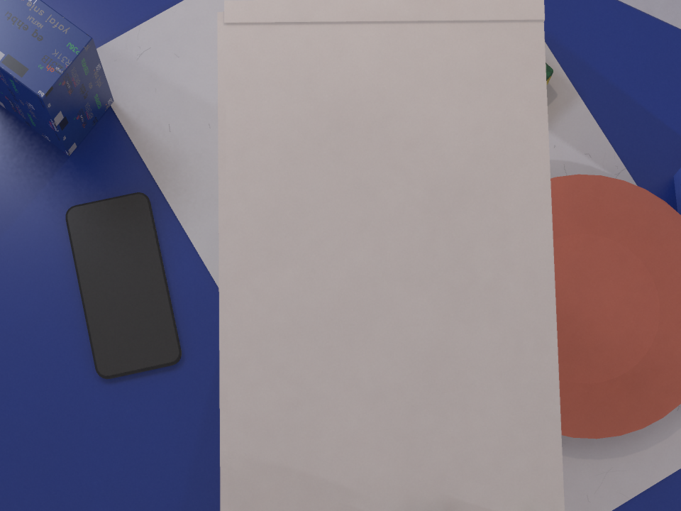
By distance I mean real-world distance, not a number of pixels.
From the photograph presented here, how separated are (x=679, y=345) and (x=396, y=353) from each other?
64.6 cm

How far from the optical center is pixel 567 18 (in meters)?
1.577

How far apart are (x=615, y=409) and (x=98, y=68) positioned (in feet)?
1.628

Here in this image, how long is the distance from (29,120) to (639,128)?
51.0 centimetres

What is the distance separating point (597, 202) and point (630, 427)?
189 mm

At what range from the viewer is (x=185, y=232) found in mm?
1532

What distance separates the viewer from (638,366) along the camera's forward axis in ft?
4.959

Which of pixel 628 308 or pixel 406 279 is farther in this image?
pixel 628 308

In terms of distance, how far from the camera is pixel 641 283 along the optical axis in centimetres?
152.6

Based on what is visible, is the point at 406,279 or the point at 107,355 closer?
the point at 406,279

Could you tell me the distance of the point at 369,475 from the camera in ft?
2.956

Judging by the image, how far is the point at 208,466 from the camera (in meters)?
1.494

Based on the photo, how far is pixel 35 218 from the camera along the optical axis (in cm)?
153.1

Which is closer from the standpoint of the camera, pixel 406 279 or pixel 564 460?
pixel 406 279

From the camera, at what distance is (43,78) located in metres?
1.376

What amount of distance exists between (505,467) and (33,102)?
0.640 meters

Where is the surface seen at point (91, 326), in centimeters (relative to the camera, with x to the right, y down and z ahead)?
(-20.3, 5.8, 150.6)

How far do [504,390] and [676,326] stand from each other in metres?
0.634

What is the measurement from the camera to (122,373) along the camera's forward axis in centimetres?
149.9

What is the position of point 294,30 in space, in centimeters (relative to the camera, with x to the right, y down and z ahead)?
(-2.3, -11.5, 94.5)

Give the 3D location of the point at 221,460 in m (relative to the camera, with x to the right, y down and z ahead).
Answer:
(-0.058, 0.100, 0.901)
